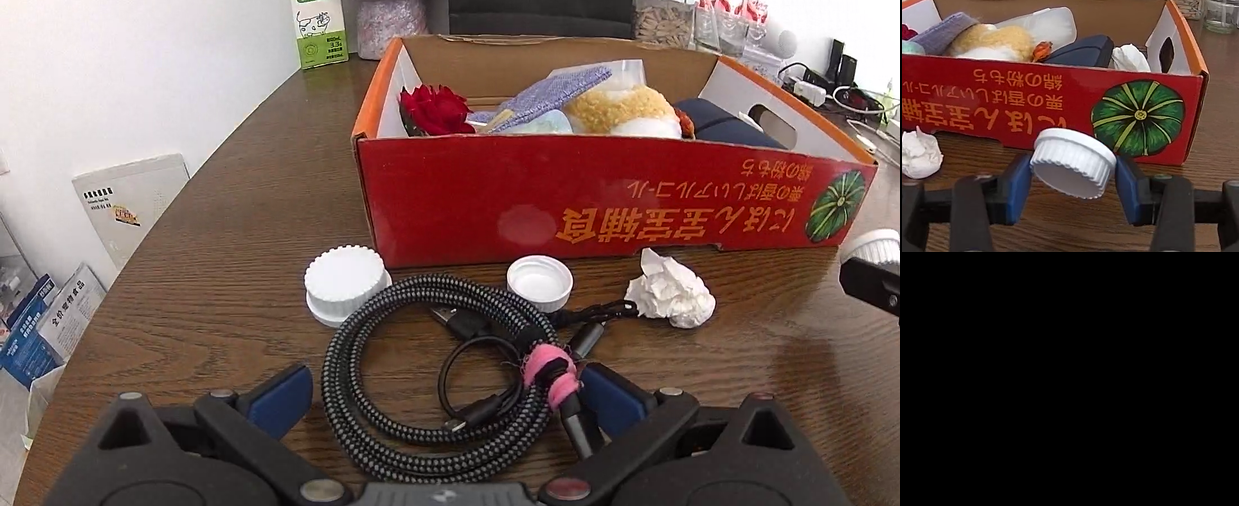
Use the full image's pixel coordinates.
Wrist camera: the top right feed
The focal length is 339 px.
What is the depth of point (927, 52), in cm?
28.9
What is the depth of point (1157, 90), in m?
0.200
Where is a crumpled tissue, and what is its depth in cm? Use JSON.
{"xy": [915, 151], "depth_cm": 20.6}
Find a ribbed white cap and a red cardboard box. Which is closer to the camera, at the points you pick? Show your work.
Ribbed white cap: at (1073, 164), depth: about 13.3 cm
Red cardboard box: at (927, 89), depth: about 22.9 cm
Comparison: 13.3 < 22.9
Closer: ribbed white cap
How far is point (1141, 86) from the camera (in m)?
0.201
